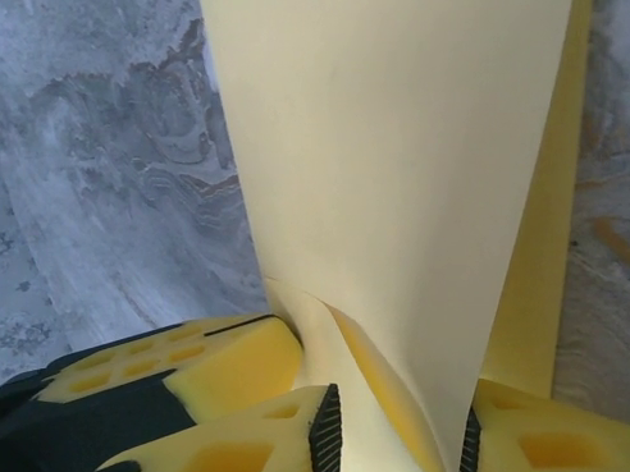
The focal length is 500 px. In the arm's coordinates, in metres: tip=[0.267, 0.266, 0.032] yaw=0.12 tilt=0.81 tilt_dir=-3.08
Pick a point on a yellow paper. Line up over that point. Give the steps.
Yellow paper: pixel (388, 41)
Spot straight below the gripper: (450, 363)
Error right in the picture ≈ -0.016 m
Error up in the picture ≈ 0.063 m
Picture right, in the arm's axes = (cos(yaw), sin(yaw)) = (cos(0.12), sin(0.12)) = (0.993, 0.120)
Picture up, in the arm's axes = (-sin(yaw), cos(yaw)) = (-0.120, 0.993)
Move = error right × picture right + error up × picture up = -0.016 × (0.993, 0.120) + 0.063 × (-0.120, 0.993) = (-0.023, 0.061) m
Target = tip + move = (0.267, 0.266) + (-0.023, 0.061) = (0.244, 0.327) m
Length of the move = √((-0.023)² + 0.061²) = 0.065 m
Lined up before the move (within 0.02 m)? 0.065 ≥ 0.02, so no
